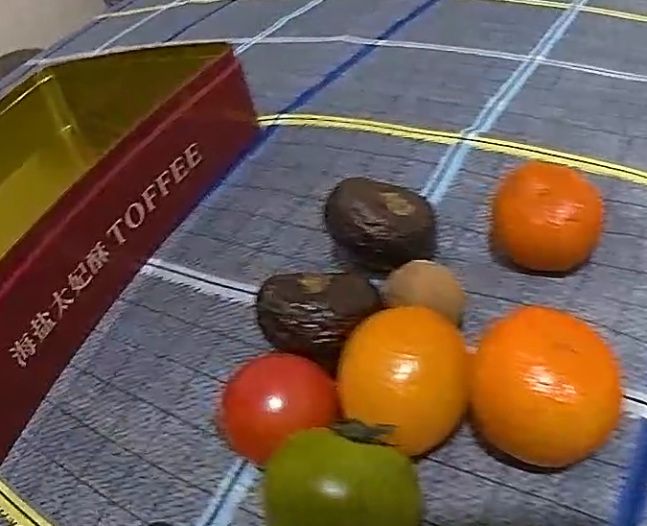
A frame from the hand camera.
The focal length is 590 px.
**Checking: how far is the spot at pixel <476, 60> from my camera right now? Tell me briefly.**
The camera sees the spot at pixel <476, 60> at a depth of 32.2 centimetres.

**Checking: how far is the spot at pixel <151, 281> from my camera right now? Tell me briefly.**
The camera sees the spot at pixel <151, 281> at a depth of 23.3 centimetres.

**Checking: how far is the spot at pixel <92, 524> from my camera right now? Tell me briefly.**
The camera sees the spot at pixel <92, 524> at a depth of 15.8 centimetres.

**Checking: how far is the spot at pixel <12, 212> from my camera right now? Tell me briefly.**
The camera sees the spot at pixel <12, 212> at a depth of 31.6 centimetres.

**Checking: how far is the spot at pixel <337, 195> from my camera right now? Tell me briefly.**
The camera sees the spot at pixel <337, 195> at a depth of 19.8 centimetres.

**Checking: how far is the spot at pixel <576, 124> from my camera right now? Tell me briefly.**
The camera sees the spot at pixel <576, 124> at a depth of 25.4 centimetres.

